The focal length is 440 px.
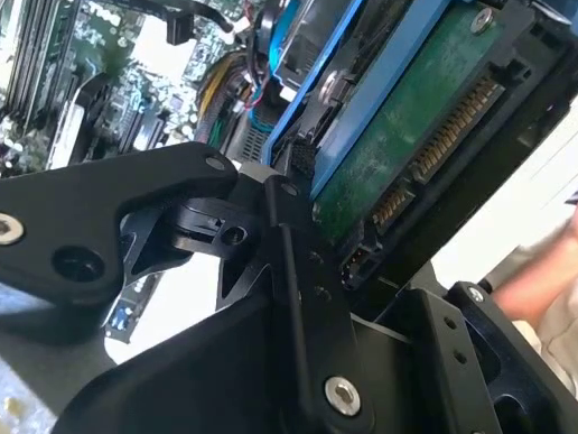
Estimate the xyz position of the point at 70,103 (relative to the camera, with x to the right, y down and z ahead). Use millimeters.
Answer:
(-169, -88, 348)

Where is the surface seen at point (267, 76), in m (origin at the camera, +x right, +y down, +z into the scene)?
(-0.015, -0.100, 0.314)

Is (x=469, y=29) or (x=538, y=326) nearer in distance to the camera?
(x=469, y=29)

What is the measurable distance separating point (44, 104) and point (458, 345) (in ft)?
1.417

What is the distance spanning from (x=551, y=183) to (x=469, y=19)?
453mm

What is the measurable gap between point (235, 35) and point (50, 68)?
18.6 cm

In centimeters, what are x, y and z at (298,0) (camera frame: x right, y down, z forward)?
(0.6, -14.0, 28.1)

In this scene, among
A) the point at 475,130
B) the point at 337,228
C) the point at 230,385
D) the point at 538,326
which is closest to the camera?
the point at 230,385

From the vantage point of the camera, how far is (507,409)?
96 millimetres

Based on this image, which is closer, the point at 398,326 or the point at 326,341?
the point at 326,341

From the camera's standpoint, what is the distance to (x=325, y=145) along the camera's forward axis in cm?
14.2

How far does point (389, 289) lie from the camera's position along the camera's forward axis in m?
0.109

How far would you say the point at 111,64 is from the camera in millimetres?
400

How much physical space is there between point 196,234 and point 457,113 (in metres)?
0.064

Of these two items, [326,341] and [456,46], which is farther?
[456,46]

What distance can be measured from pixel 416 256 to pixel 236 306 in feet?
0.151

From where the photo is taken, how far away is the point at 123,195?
8.2 centimetres

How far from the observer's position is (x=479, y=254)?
21.03 inches

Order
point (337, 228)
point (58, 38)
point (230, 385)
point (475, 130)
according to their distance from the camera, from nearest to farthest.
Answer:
point (230, 385), point (475, 130), point (337, 228), point (58, 38)

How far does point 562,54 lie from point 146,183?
0.083m

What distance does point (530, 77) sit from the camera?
0.081m

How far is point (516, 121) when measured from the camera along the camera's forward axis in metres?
0.084

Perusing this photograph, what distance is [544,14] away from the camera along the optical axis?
80 millimetres
